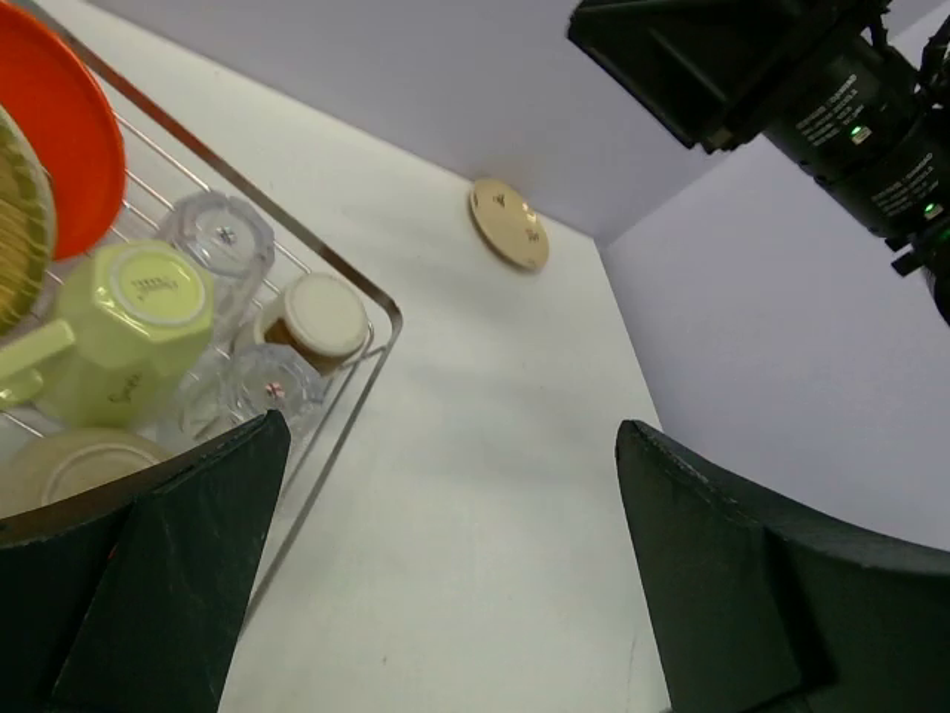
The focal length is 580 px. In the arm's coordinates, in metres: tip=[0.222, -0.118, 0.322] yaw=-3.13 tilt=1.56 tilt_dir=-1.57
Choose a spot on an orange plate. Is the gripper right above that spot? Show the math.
Orange plate: at (51, 95)
Spot straight below the gripper: (113, 641)
Error right in the image: about -0.160 m
Error up in the image: about 0.248 m
Image right, in the arm's axes = (cos(yaw), sin(yaw)) = (cos(-3.13), sin(-3.13)) = (-1.000, -0.012)
Image up, in the arm's axes = (-sin(yaw), cos(yaw)) = (0.012, -1.000)
Move = error right * image right + error up * image up = -0.160 * (-1.000, -0.012) + 0.248 * (0.012, -1.000) = (0.163, -0.246) m
New position = tip + move = (0.222, -0.118) + (0.163, -0.246) = (0.385, -0.364) m
Length of the move = sqrt(0.163^2 + (-0.246)^2) = 0.295 m
Lined up (within 0.02 m)? 0.295 >= 0.02, so no
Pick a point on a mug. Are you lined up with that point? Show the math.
Mug: at (126, 333)
Spot straight below the gripper: (113, 641)
Error right in the image: about -0.070 m, ignoring height (the point only appears right of the landing spot because of the viewpoint)
Error up in the image: about 0.108 m
Image right, in the arm's axes = (cos(yaw), sin(yaw)) = (cos(-3.13), sin(-3.13)) = (-1.000, -0.012)
Image up, in the arm's axes = (-sin(yaw), cos(yaw)) = (0.012, -1.000)
Move = error right * image right + error up * image up = -0.070 * (-1.000, -0.012) + 0.108 * (0.012, -1.000) = (0.071, -0.107) m
New position = tip + move = (0.222, -0.118) + (0.071, -0.107) = (0.293, -0.225) m
Length of the move = sqrt(0.071^2 + (-0.107)^2) = 0.128 m
Lined up (within 0.02 m)? 0.128 >= 0.02, so no
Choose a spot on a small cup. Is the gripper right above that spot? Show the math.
Small cup: at (318, 318)
Spot straight below the gripper: (113, 641)
Error right in the image: about 0.029 m
Error up in the image: about 0.190 m
Image right, in the arm's axes = (cos(yaw), sin(yaw)) = (cos(-3.13), sin(-3.13)) = (-1.000, -0.012)
Image up, in the arm's axes = (-sin(yaw), cos(yaw)) = (0.012, -1.000)
Move = error right * image right + error up * image up = 0.029 * (-1.000, -0.012) + 0.190 * (0.012, -1.000) = (-0.027, -0.190) m
New position = tip + move = (0.222, -0.118) + (-0.027, -0.190) = (0.195, -0.308) m
Length of the move = sqrt((-0.027)^2 + (-0.190)^2) = 0.192 m
Lined up (within 0.02 m)? 0.192 >= 0.02, so no
